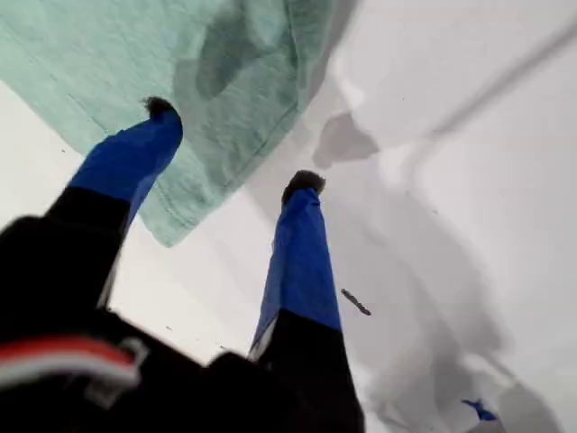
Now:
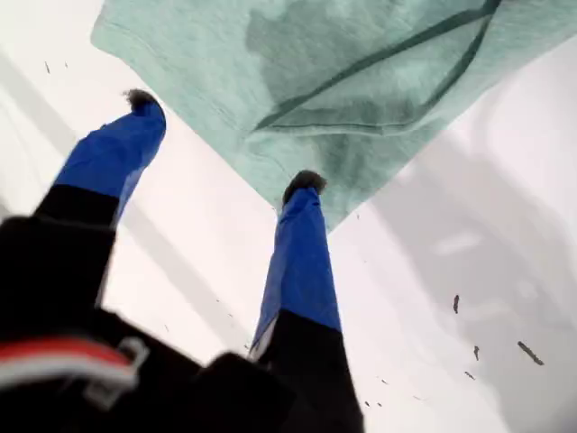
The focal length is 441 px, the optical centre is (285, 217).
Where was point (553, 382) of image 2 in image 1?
[389, 335]
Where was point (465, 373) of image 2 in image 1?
hidden
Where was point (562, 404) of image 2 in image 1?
[404, 359]
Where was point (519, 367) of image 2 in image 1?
[352, 320]
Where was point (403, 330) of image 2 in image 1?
[231, 290]
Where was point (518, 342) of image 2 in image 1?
[343, 292]
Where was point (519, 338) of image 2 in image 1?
[343, 288]
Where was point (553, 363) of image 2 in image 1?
[382, 313]
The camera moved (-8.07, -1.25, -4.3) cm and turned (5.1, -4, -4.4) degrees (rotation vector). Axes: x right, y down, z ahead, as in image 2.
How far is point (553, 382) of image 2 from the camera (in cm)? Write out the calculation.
In image 1: (389, 335)
Lens distortion: small
With the camera's turn undone = (389, 335) rotated by (-5.1, 4, 4.4) degrees = (414, 390)
Shift in x = 414 − 553 = -139 px
Pixels from centre = 414 − 285 = 129 px
Depth = (focal length × move right − pixels from centre × move ahead) / shift = (441 × (-8.07) − 129 × (-4.3)) / (-139) = (-3558.87 − (-554.7)) / (-139) = -3004.17 / (-139) = 21.6 cm
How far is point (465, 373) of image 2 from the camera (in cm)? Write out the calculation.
In image 1: hidden, so can't triangulate
Estimated depth ≈ 24.4 cm
